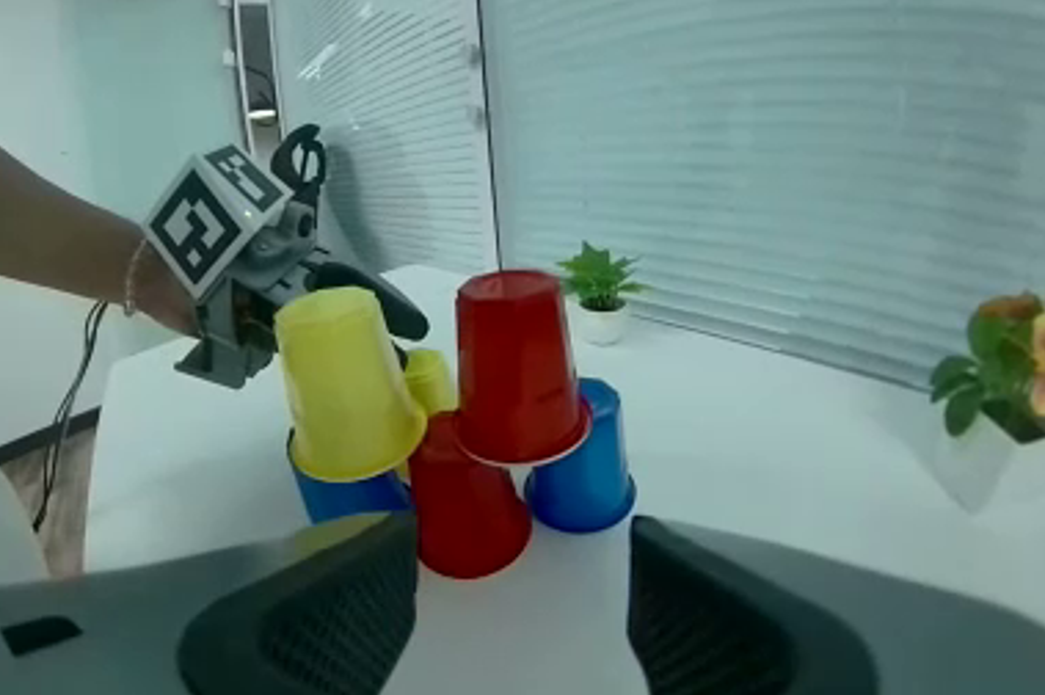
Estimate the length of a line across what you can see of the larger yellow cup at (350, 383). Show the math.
Real span ≈ 5.5 cm
Endpoints: (286, 393), (406, 376)
Span in pixels = √((406 - 286)² + (393 - 376)²) = 121 px
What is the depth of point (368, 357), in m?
0.175
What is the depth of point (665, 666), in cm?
7.1
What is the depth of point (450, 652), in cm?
16.8
